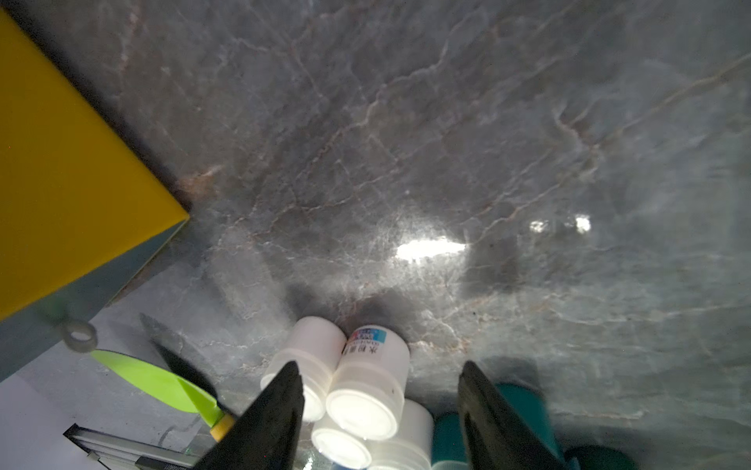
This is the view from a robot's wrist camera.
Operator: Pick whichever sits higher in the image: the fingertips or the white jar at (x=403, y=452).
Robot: The fingertips
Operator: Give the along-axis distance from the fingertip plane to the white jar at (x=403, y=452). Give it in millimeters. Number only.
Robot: 11
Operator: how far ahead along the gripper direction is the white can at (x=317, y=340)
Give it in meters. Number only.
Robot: 0.03
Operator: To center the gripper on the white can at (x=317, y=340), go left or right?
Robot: left
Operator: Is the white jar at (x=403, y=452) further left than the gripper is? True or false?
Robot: False
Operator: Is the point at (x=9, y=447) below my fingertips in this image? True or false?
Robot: True
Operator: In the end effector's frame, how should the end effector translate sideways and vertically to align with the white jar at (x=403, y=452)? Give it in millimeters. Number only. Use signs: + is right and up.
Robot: (13, -68)
